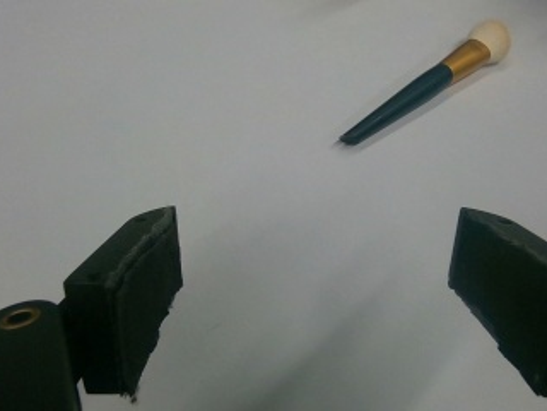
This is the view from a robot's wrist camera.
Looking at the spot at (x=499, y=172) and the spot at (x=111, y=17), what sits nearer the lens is the spot at (x=499, y=172).
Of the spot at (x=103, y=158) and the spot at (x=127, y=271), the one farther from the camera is the spot at (x=103, y=158).
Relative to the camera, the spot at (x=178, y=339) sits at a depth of 15.6 cm.
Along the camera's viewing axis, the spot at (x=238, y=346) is 15.5 cm out.
